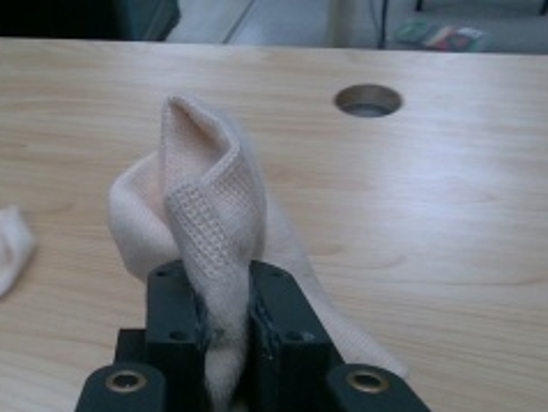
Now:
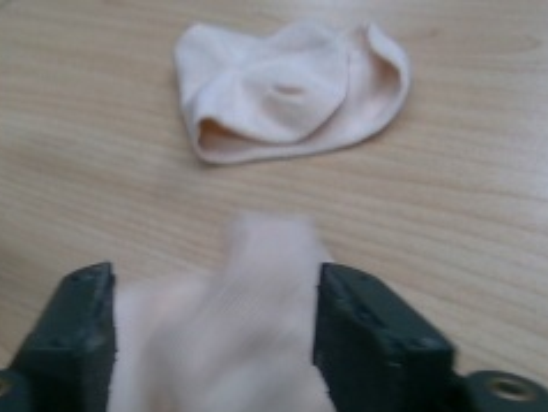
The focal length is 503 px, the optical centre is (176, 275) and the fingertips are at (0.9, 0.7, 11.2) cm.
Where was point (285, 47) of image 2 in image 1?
out of view
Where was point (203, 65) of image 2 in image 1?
out of view
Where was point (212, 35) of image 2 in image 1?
out of view
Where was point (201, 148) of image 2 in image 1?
out of view
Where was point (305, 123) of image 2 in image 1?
out of view
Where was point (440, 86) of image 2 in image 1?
[56, 252]
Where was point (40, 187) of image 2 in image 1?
out of view
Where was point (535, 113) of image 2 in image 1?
[103, 274]
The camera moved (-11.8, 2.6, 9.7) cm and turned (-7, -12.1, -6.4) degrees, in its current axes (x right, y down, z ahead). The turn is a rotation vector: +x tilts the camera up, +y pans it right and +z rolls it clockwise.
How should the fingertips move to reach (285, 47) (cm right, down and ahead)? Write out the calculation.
Match in image 1: out of view, so can't triangulate
Estimated depth: about 23.2 cm
Right of the camera = (x - centre x) * depth / focal length = (285 - 176) * 23.2 / 503 = 5.0 cm
Down from the camera = (y - centre y) * depth / focal length = (47 - 275) * 23.2 / 503 = -10.5 cm
From the fingertips = (right, down, depth) - fingertips = (5.0, -10.5, 23.2) - (0.9, 0.7, 11.2) = (4.1, -11.2, 12.0) cm
Between the fingers? no
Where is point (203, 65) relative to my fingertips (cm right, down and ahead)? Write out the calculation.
Match in image 1: out of view, so can't triangulate
Estimated depth: about 24.0 cm
Right of the camera = (x - centre x) * depth / focal length = (203 - 176) * 24.0 / 503 = 1.3 cm
Down from the camera = (y - centre y) * depth / focal length = (65 - 275) * 24.0 / 503 = -10.0 cm
From the fingertips = (right, down, depth) - fingertips = (1.3, -10.0, 24.0) - (0.9, 0.7, 11.2) = (0.4, -10.7, 12.8) cm
Between the fingers? no
